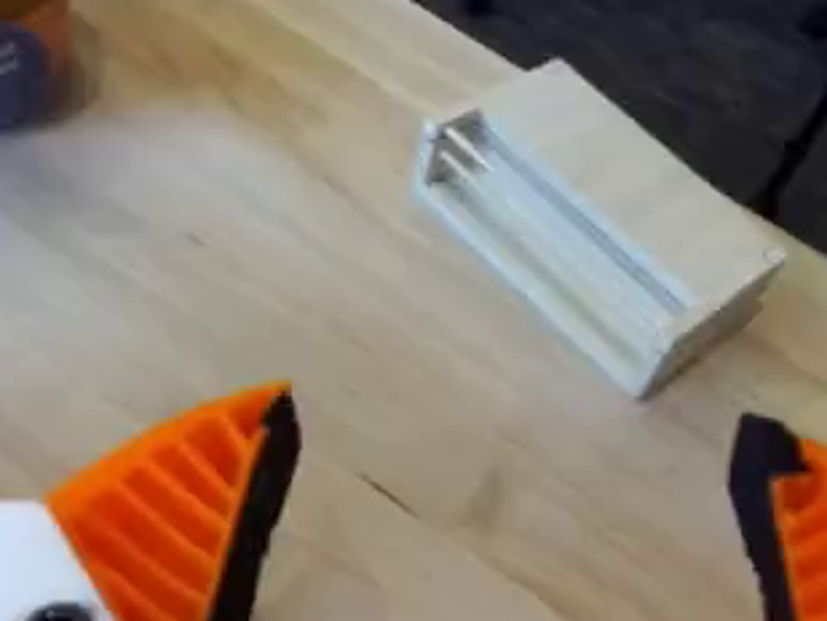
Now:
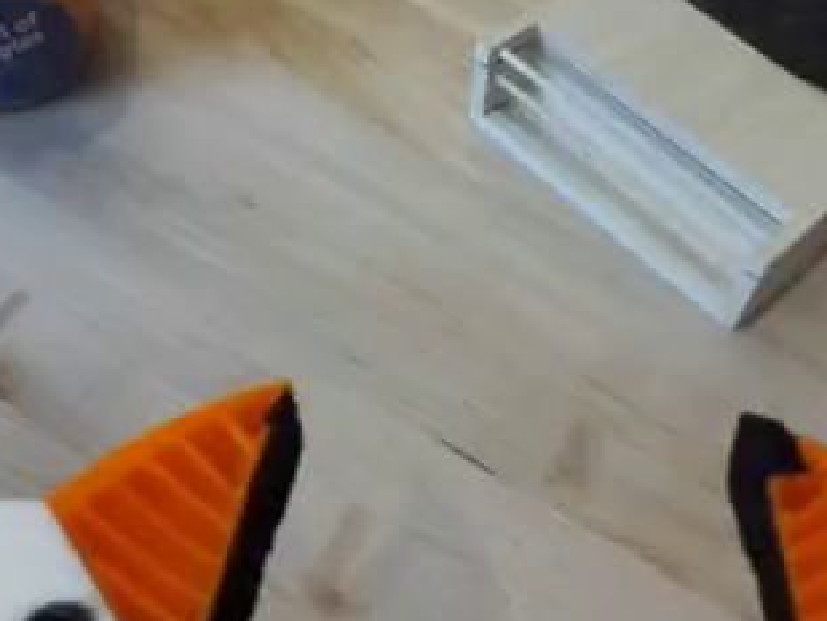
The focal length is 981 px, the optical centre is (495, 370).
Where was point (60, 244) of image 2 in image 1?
[11, 261]
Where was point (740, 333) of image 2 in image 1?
[643, 404]
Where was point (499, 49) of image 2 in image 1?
[444, 127]
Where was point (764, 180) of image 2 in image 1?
[674, 268]
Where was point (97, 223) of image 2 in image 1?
[49, 245]
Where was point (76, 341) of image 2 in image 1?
[19, 353]
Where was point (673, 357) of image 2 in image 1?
[582, 419]
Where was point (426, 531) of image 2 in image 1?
[344, 560]
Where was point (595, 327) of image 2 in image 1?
[513, 386]
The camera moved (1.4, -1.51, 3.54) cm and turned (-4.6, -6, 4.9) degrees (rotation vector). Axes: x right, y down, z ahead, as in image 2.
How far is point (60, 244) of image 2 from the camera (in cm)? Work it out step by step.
Match in image 1: (11, 261)
Lens distortion: small
Corrected for the turn = (11, 261) rotated by (4.6, 6, -4.9) degrees = (118, 223)
Disparity in x = 118 - 60 = 58 px
Pixels from centre = 118 - 495 = -377 px
Depth = (focal length * move right - pixels from centre * move ahead) / disparity = (981 * 1.4 - (-377) * 3.54) / 58 = (1373.4 - (-1334.58)) / 58 = 2707.98 / 58 = 46.7 cm
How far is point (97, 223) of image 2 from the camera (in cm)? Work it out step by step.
Match in image 1: (49, 245)
Lens distortion: small
Corrected for the turn = (49, 245) rotated by (4.6, 6, -4.9) degrees = (151, 204)
Disparity in x = 151 - 97 = 54 px
Pixels from centre = 151 - 495 = -344 px
Depth = (focal length * move right - pixels from centre * move ahead) / disparity = (981 * 1.4 - (-344) * 3.54) / 54 = (1373.4 - (-1217.76)) / 54 = 2591.16 / 54 = 48.0 cm
